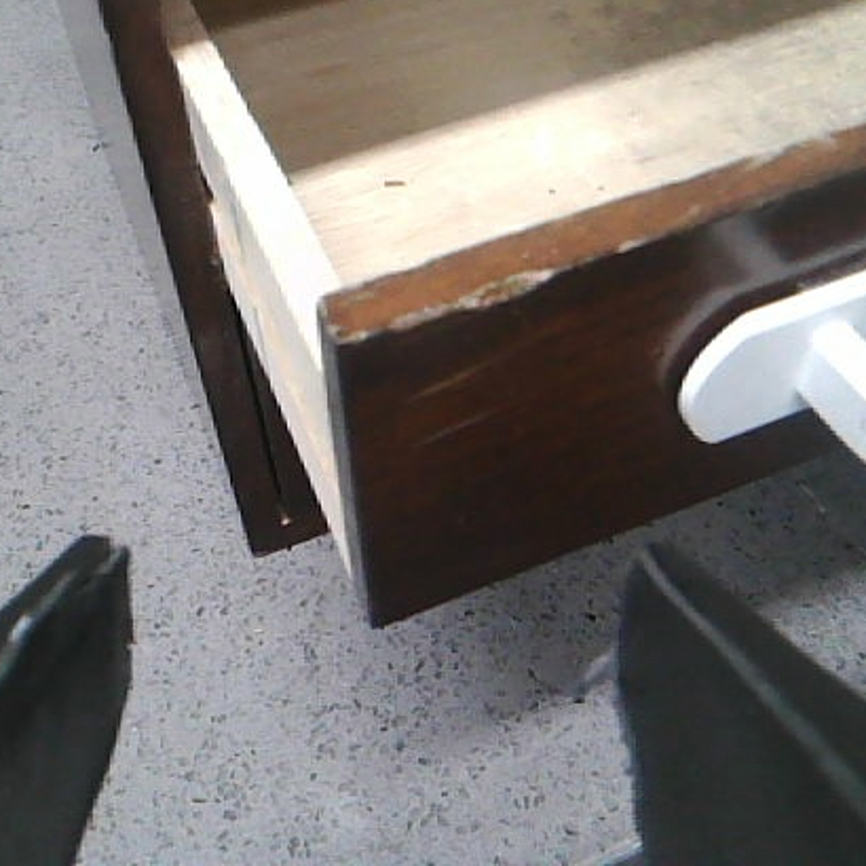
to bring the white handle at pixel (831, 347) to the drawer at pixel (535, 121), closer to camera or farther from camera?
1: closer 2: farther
2
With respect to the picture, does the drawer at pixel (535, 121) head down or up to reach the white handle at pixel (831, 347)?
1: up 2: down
2
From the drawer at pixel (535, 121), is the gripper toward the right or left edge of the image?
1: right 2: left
2
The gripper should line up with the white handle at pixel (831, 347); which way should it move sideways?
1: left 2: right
2
